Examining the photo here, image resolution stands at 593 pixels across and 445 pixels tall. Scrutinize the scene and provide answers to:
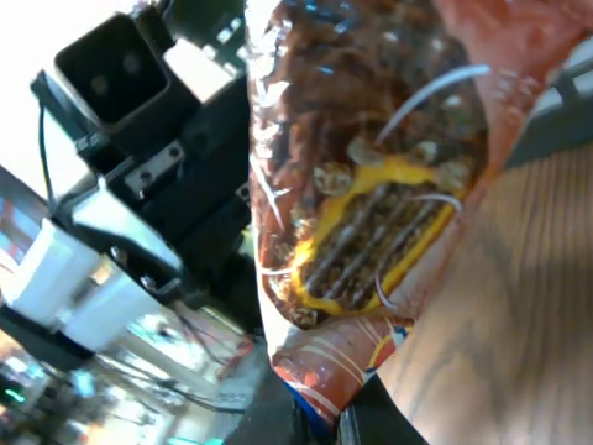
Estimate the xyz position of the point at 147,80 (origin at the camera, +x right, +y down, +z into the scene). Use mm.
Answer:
(-74, -71, 202)

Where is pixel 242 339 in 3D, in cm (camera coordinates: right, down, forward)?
(-5.1, 11.2, 38.7)

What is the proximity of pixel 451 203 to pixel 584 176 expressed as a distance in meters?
0.258

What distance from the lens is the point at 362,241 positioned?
70mm

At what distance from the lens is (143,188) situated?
220mm

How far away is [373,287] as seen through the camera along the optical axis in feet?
0.235

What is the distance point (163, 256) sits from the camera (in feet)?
0.709

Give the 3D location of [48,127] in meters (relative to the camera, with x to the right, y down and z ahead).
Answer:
(-0.175, -0.067, 0.287)

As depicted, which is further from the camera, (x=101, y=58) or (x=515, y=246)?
(x=515, y=246)

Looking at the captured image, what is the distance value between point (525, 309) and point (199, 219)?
7.89 inches

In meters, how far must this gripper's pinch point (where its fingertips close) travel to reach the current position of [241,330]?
0.299

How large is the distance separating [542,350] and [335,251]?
200 millimetres

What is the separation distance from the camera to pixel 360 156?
0.217 feet

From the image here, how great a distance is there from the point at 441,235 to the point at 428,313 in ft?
0.788

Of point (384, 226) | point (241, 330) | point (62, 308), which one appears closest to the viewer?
point (384, 226)

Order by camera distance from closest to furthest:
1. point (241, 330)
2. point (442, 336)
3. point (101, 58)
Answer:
1. point (101, 58)
2. point (442, 336)
3. point (241, 330)

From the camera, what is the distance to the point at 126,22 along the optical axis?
18.6cm

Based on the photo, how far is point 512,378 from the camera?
0.214 metres

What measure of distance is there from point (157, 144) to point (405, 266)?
0.183 meters

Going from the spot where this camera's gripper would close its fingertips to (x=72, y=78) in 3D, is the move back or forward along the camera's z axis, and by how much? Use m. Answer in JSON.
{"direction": "forward", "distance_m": 0.086}

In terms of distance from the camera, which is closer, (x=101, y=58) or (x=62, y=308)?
(x=101, y=58)

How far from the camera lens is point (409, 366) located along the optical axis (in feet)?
0.895

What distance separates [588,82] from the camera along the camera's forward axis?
0.241m

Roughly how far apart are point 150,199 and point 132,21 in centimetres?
8.9

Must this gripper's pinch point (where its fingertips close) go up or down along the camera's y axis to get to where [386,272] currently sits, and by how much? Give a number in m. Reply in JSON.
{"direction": "up", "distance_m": 0.025}

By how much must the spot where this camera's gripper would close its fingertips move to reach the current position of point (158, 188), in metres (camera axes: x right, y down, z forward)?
(-0.079, -0.053, 0.129)

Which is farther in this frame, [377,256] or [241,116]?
[241,116]
